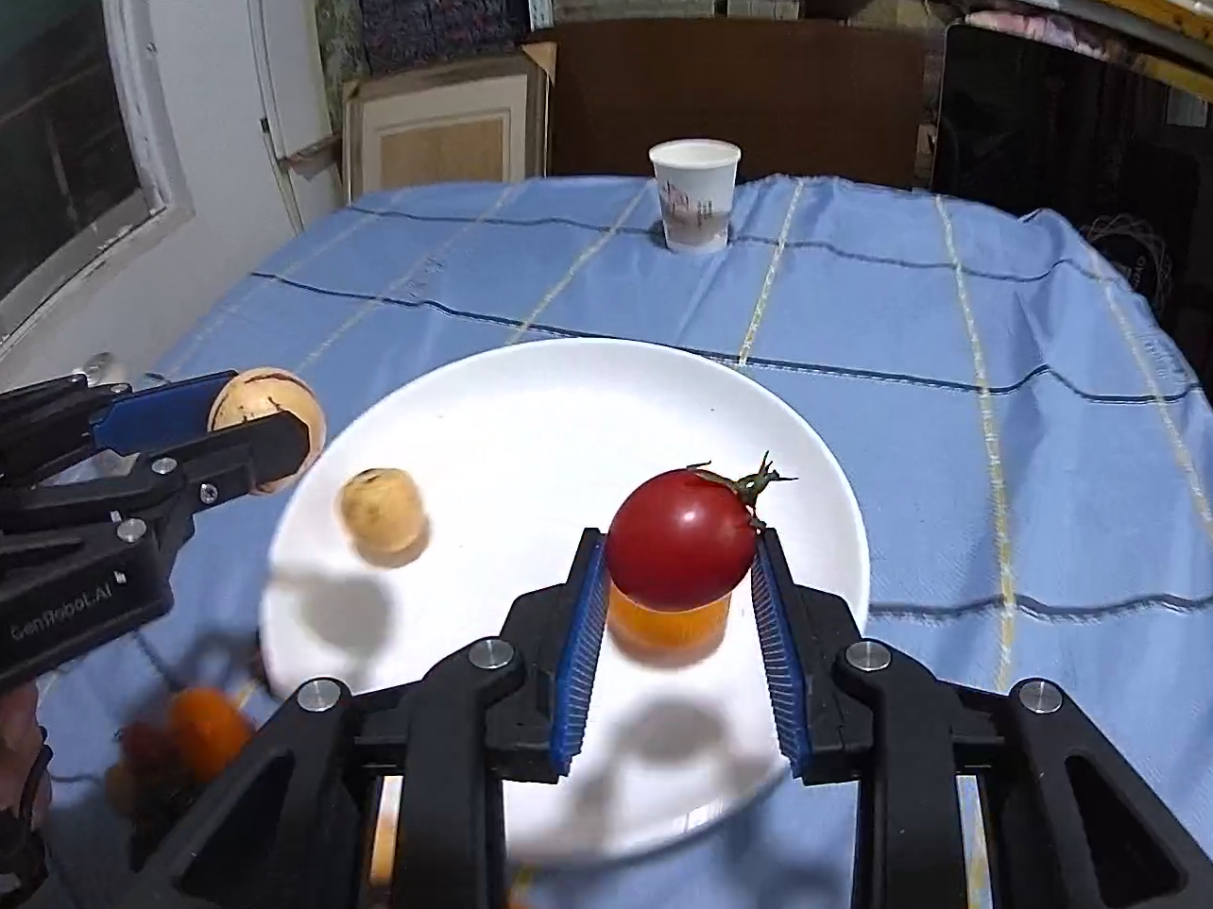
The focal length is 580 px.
If the red tomato at (x=680, y=541) were stacked directly on top of the yellow speckled fruit at (x=382, y=512), which way would the red tomato at (x=680, y=541) have to shift sideways in the image: right or left?
Answer:
Left.
If the arm swaps the places of the red tomato at (x=680, y=541) and the yellow speckled fruit at (x=382, y=512), which way does the yellow speckled fruit at (x=382, y=512) travel in the image, right or left?
Answer:
Right.
